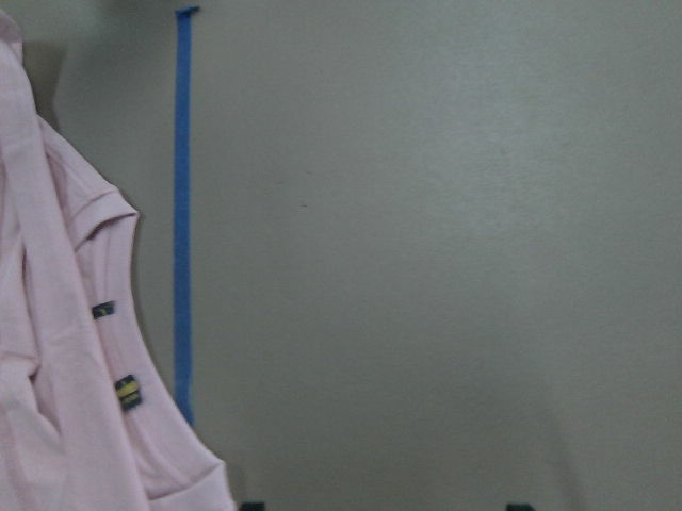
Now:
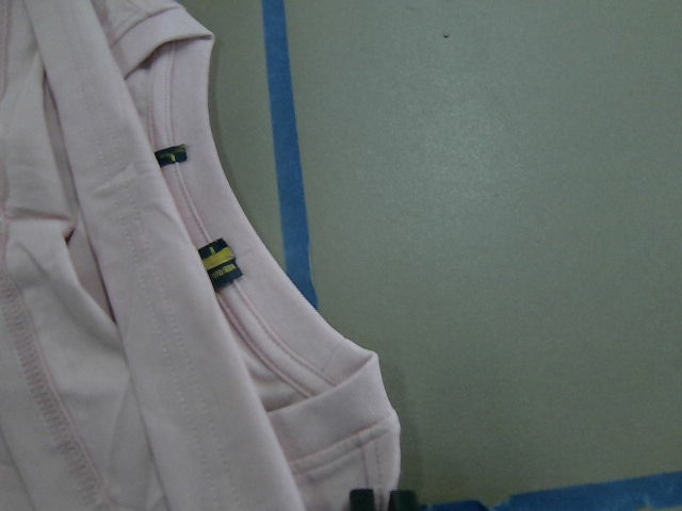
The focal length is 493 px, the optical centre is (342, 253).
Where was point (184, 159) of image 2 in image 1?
[112, 312]
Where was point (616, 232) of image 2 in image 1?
[409, 367]
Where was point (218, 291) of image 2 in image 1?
[126, 413]
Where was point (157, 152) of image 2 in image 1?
[93, 308]
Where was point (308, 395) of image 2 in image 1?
[179, 489]
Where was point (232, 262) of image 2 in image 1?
[137, 392]
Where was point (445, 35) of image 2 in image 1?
[304, 205]
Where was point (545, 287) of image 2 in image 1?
[350, 411]
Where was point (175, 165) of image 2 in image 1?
[105, 317]
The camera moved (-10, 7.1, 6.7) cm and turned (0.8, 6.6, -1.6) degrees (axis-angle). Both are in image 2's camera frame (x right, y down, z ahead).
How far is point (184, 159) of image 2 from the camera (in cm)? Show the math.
In image 1: (112, 312)
Lens distortion: small
Without the rotation = (112, 312) rotated by (-0.8, -6.6, 1.6) degrees = (36, 315)
Disparity in y = 315 - 159 = 156 px
Pixels from centre = 315 - 253 = 62 px
Depth = (focal length * move down - pixels from centre * move ahead) / disparity = (493 * 7.1 - 62 * 6.7) / 156 = (3500.3 - 415.4) / 156 = 3084.9 / 156 = 19.8 cm
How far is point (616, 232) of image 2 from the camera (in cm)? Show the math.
In image 1: (409, 367)
Lens distortion: small
Without the rotation = (409, 367) rotated by (-0.8, -6.6, 1.6) degrees = (349, 374)
Disparity in x = 349 - 616 = -267 px
Pixels from centre = 349 - 342 = 7 px
Depth = (focal length * move right - pixels from centre * move ahead) / disparity = (493 * (-10) - 7 * 6.7) / (-267) = (-4930 - 46.9) / (-267) = -4976.9 / (-267) = 18.6 cm
